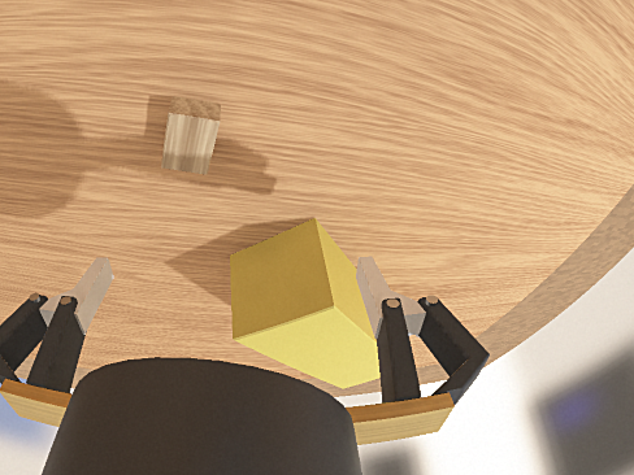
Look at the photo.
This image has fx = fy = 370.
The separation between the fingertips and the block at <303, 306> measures 4.8 centimeters.
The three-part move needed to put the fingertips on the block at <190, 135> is 1.5 centimeters to the left, 5.3 centimeters up and 1.8 centimeters forward.
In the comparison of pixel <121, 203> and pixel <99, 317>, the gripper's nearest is pixel <121, 203>.
